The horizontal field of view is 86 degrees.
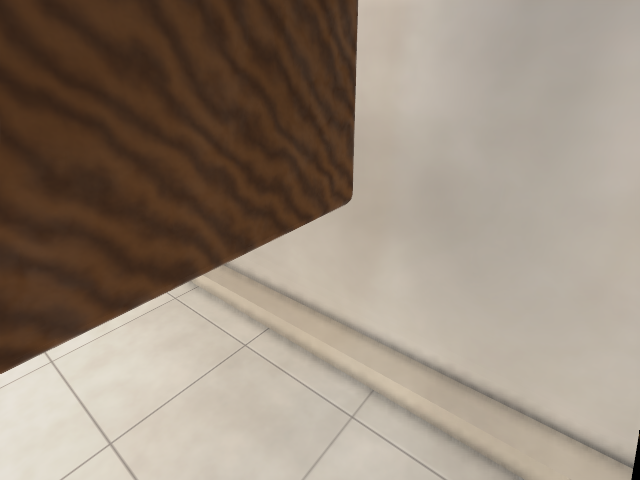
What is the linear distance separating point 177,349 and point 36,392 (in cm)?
35.5

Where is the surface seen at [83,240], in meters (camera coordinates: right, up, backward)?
(-0.191, 0.000, -0.275)

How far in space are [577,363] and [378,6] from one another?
778 millimetres

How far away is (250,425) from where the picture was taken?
0.820 m

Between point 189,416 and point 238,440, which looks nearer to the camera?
point 238,440

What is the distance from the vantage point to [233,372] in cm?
96.5

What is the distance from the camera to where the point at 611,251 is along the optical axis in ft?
1.826

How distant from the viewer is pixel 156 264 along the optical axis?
331mm

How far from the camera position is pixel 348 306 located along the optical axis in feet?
3.276

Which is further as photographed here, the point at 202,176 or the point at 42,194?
the point at 202,176

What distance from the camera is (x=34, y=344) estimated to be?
0.268 m

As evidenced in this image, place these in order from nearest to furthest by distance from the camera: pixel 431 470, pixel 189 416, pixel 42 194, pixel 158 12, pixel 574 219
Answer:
pixel 42 194, pixel 158 12, pixel 574 219, pixel 431 470, pixel 189 416

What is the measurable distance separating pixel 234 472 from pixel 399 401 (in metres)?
0.413

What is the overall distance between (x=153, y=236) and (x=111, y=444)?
734 mm

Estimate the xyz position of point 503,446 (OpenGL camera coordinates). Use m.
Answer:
(0.379, -0.427, -0.706)

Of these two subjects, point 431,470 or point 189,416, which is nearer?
point 431,470

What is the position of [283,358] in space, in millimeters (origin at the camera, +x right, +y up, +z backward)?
(-108, -350, -1010)

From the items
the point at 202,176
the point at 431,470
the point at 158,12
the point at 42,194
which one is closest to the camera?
the point at 42,194

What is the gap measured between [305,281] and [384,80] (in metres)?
0.625

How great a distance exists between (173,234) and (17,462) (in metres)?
0.826

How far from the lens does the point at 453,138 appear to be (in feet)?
2.128

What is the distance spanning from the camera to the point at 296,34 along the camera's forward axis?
39.0 centimetres

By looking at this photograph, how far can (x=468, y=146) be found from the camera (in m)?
0.637
